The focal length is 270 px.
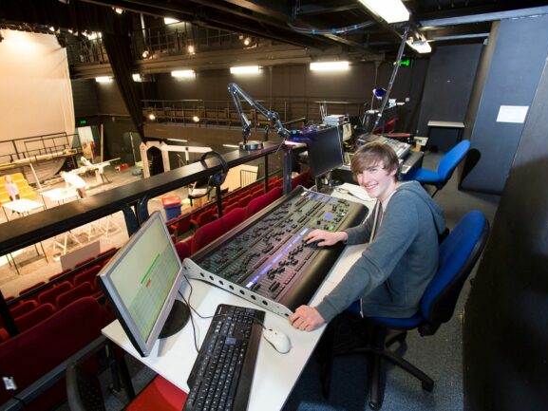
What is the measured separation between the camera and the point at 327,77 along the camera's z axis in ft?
27.4

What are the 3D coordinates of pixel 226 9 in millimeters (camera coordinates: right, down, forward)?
(-521, -2119, 2885)

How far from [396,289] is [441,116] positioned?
7973 mm

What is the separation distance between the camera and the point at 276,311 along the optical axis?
1.07 m

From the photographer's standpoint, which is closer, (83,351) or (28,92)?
(83,351)

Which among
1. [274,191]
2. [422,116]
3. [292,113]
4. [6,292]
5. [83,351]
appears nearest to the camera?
[83,351]

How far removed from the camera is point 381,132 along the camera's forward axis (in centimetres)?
517

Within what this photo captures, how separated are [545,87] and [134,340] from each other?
2.23 metres

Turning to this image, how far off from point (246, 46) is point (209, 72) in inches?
108

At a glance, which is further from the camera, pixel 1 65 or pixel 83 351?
pixel 1 65

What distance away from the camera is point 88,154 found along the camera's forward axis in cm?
1306

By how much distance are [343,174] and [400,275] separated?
153 cm

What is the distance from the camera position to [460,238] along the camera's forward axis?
1.25m

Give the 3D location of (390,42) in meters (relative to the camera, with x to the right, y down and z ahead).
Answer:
(2.14, -3.02, 5.06)

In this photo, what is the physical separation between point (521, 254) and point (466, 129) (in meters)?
5.54

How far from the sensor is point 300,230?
1.60 metres

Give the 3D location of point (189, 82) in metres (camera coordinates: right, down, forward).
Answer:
(-3.52, -5.11, 10.95)

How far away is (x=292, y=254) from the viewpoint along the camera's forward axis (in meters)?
1.37

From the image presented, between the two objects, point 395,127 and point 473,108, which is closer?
point 473,108

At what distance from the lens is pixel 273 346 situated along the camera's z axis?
37.5 inches

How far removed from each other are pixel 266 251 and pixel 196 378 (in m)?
0.67

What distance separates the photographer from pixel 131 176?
12.7m

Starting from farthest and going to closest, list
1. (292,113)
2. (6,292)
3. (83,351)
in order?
(292,113)
(6,292)
(83,351)
